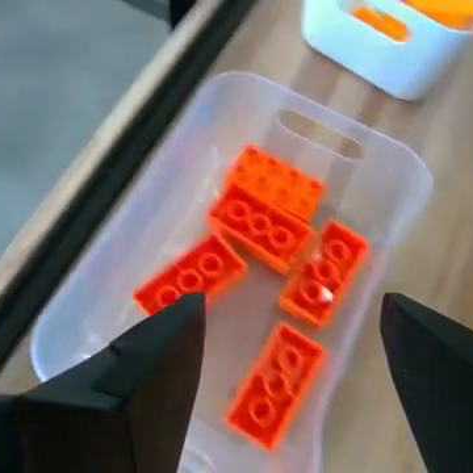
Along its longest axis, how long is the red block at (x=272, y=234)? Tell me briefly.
I make the red block at (x=272, y=234) about 62 millimeters.
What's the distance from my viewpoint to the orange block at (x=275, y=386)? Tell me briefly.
It's about 238 millimeters away.
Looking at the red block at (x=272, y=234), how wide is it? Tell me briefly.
Maybe 33 millimeters.
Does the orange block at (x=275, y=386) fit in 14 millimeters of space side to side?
No.
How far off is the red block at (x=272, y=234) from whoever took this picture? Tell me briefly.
It's 267 millimeters away.
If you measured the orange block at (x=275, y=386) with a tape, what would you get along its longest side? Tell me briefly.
61 millimeters or so.
